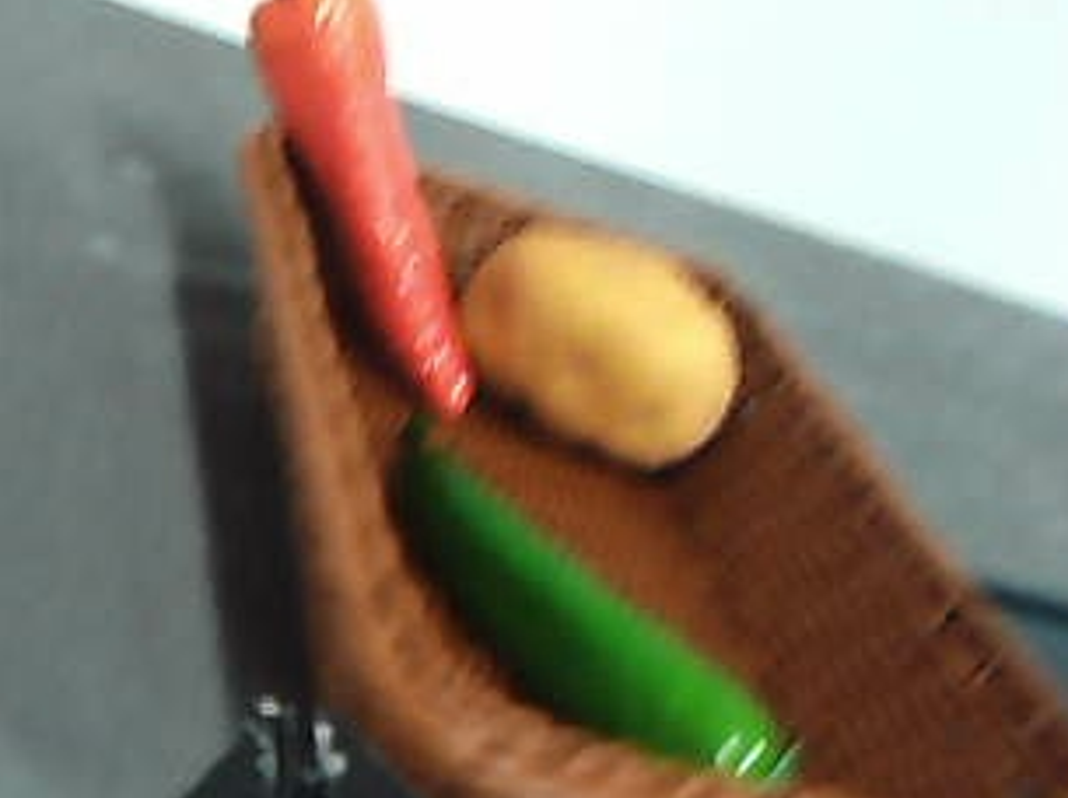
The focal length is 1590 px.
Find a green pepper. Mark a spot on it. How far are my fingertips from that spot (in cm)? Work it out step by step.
Where the fingertips would meet: at (298, 764), depth ≈ 13.3 cm
Green pepper: at (579, 649), depth ≈ 37.9 cm
Ahead = object depth - fingertip depth = 37.9 - 13.3 = 24.6 cm
Right of the fingertips ≈ 6.7 cm
Down from the fingertips ≈ 2.2 cm
Total distance = √(ahead² + right² + down²) = √(24.6² + 6.7² + 2.2²) = 25.6 cm
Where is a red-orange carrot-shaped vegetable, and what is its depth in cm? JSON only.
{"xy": [316, 36], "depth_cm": 47.5}
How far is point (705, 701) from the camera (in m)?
0.362
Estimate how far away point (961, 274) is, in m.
0.947
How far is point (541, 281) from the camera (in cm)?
49.2
